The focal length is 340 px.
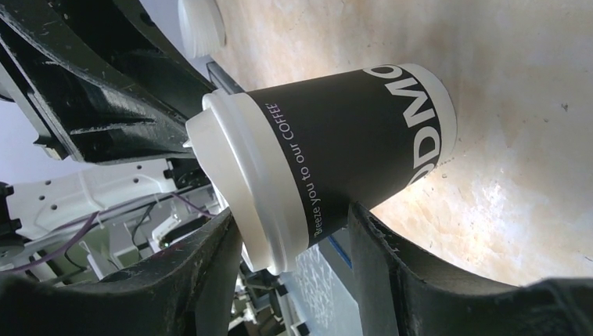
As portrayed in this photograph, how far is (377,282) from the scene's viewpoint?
0.310 feet

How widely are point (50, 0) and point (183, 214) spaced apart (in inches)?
34.02

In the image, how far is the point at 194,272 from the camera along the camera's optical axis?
3.22 inches

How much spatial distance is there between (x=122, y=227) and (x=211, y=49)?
579 mm

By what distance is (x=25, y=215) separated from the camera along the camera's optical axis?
0.43 m

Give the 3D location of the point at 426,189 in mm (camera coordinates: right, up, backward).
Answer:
(82, -14, -209)

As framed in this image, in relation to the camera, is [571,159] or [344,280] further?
[344,280]

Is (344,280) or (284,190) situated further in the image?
(344,280)

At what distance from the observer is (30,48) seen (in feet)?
0.53

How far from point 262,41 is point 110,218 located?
2.213ft

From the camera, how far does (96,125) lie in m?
0.19

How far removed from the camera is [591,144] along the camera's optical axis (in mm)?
114

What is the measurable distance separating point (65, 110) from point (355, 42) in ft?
0.57

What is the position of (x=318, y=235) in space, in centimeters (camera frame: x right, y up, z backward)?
(0.9, -2.8, -14.0)

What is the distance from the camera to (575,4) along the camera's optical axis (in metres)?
0.10

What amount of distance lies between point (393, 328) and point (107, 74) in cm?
16.4

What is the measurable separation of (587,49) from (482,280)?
90 mm

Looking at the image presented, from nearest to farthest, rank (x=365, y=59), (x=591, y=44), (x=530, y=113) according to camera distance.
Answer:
(x=591, y=44) < (x=530, y=113) < (x=365, y=59)

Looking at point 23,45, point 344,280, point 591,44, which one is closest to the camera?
point 591,44

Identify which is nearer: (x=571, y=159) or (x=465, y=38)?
(x=571, y=159)

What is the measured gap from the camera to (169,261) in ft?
0.28

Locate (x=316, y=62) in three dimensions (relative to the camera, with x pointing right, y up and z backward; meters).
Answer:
(0.017, 0.089, -0.282)

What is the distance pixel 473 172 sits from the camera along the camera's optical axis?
16.8 centimetres
